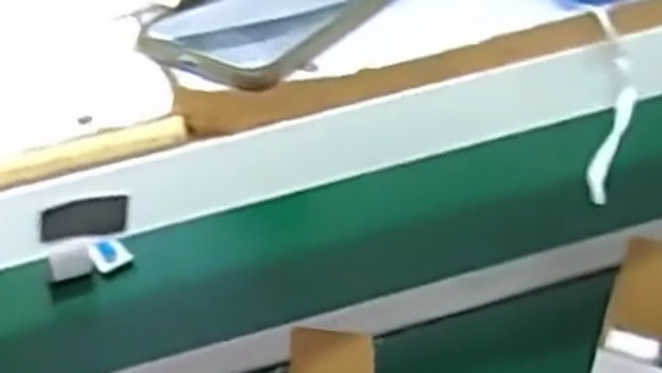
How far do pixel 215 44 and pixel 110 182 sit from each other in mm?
87

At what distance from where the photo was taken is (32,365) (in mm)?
1090

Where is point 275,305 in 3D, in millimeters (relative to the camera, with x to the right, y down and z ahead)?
(-65, 139, 1181)

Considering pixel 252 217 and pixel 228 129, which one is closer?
pixel 228 129

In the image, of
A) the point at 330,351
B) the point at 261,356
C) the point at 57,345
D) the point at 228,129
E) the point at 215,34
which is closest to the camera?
the point at 228,129

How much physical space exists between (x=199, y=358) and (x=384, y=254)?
277 millimetres

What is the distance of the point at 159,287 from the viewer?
1.14 m

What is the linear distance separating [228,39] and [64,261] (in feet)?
2.27

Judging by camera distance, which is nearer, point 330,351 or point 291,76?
point 291,76

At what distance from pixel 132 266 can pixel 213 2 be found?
0.70 m

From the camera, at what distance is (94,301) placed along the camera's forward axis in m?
1.12

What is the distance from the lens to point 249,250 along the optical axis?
45.85 inches

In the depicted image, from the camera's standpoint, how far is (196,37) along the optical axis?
18.42 inches

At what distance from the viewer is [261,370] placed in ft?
3.22

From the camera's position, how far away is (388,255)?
3.893 ft

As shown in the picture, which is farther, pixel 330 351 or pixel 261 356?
pixel 261 356

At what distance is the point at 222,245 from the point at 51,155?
29.60 inches

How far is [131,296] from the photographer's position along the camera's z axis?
1.13m

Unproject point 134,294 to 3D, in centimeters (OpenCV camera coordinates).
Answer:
(-22.4, 12.3, 113.6)

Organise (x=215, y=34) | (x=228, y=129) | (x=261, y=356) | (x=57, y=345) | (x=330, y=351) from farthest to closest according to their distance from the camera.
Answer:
(x=57, y=345) → (x=261, y=356) → (x=330, y=351) → (x=215, y=34) → (x=228, y=129)

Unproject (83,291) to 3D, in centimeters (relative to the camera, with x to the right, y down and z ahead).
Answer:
(-27.8, 11.8, 111.6)

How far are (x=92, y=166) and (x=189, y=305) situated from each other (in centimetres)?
75.3

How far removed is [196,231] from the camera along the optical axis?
1.15 meters
